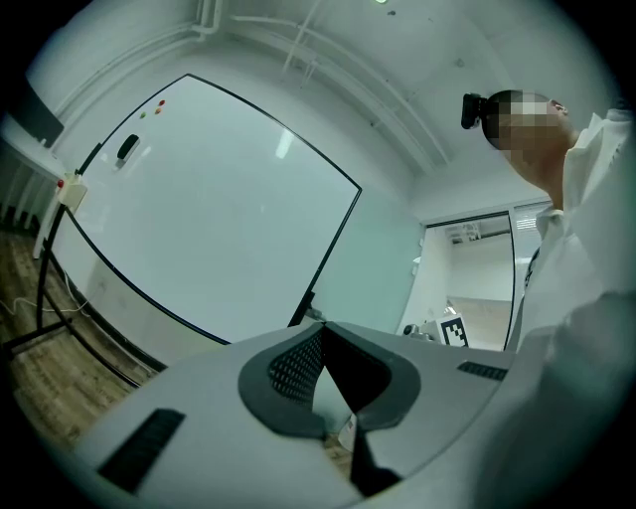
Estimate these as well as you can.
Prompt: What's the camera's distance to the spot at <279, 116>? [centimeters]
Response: 112.0 cm

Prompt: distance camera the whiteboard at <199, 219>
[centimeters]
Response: 41.7 cm

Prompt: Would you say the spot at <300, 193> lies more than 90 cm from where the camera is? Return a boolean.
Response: false

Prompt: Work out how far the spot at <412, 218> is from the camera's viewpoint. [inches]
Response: 54.7 in

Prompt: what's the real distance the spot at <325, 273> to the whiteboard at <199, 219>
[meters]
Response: 0.882 m

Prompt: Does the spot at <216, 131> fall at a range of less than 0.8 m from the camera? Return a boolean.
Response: true

